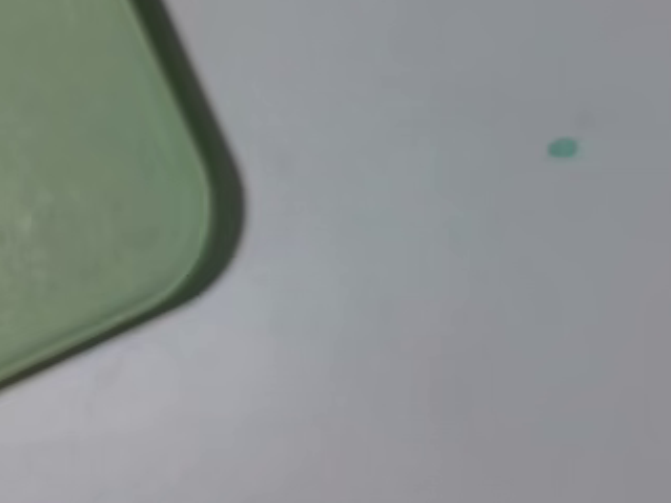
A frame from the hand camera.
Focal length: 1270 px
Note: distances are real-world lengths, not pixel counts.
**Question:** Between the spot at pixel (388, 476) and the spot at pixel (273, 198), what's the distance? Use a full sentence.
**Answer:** The segment joining the spot at pixel (388, 476) and the spot at pixel (273, 198) has a length of 9.1 centimeters.

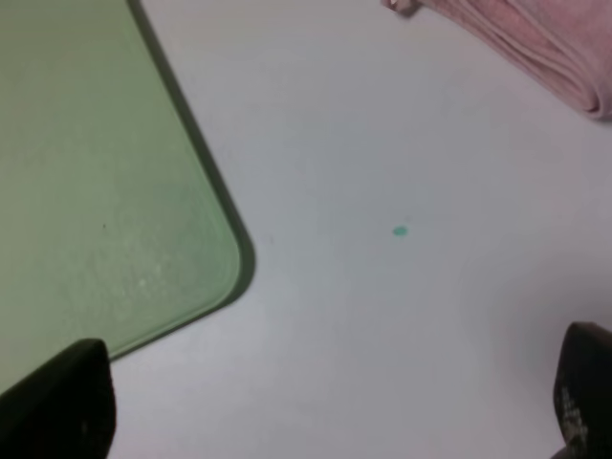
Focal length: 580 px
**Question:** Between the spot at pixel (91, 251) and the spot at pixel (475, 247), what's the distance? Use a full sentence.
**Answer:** The segment joining the spot at pixel (91, 251) and the spot at pixel (475, 247) has a length of 26.7 centimeters.

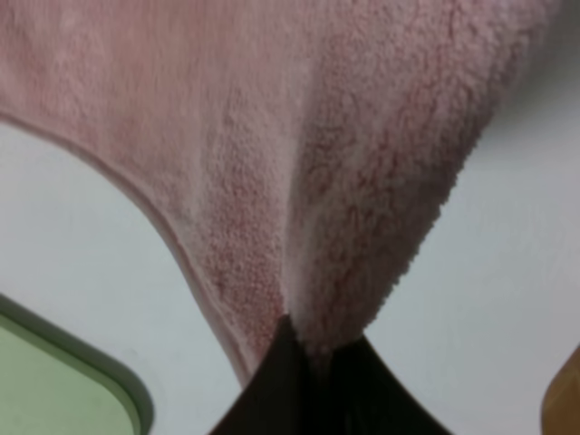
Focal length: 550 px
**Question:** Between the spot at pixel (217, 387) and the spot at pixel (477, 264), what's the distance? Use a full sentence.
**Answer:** The segment joining the spot at pixel (217, 387) and the spot at pixel (477, 264) has a length of 16.2 centimeters.

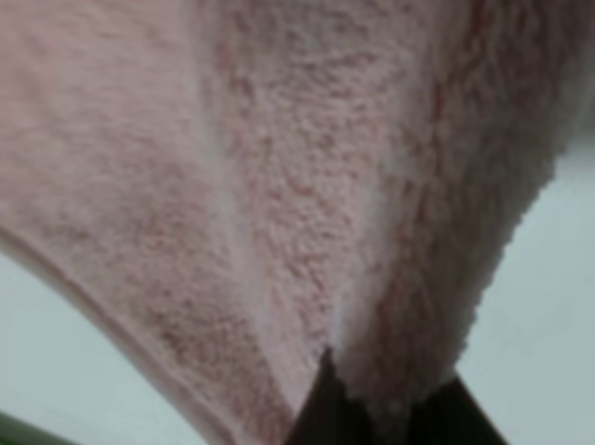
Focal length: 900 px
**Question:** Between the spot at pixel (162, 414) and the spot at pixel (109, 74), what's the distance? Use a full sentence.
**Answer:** The segment joining the spot at pixel (162, 414) and the spot at pixel (109, 74) has a length of 11.5 centimeters.

